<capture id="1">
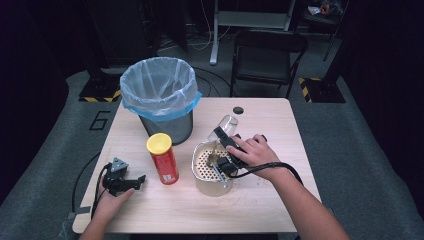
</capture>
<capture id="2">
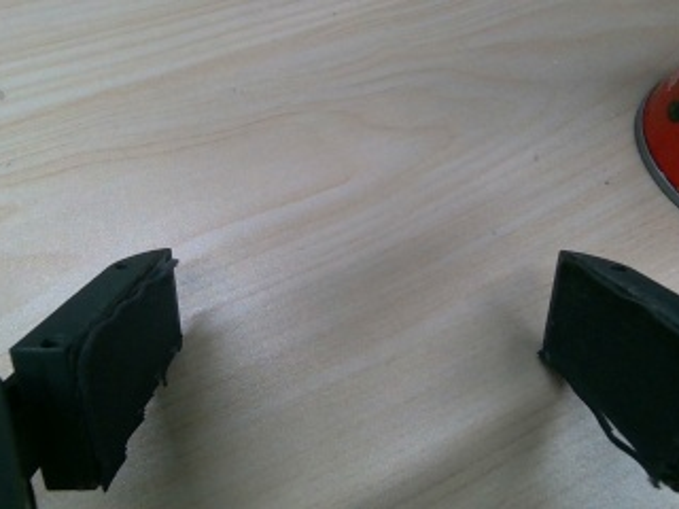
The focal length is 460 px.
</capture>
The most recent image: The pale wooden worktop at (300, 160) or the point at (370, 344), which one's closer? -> the point at (370, 344)
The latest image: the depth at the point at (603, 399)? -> 3.0 inches
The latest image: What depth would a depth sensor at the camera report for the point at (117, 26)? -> 5.9 inches
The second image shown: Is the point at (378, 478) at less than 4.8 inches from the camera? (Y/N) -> Y
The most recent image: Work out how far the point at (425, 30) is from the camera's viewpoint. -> 6.0 inches
